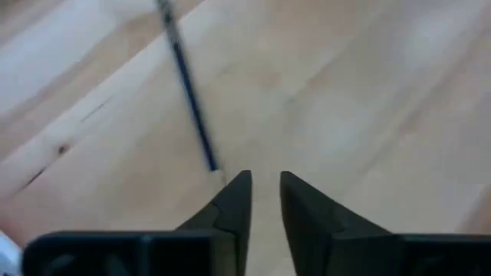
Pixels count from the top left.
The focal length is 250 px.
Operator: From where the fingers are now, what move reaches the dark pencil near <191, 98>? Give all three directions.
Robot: 4.5 cm to the left; 2.7 cm up; 5.9 cm forward
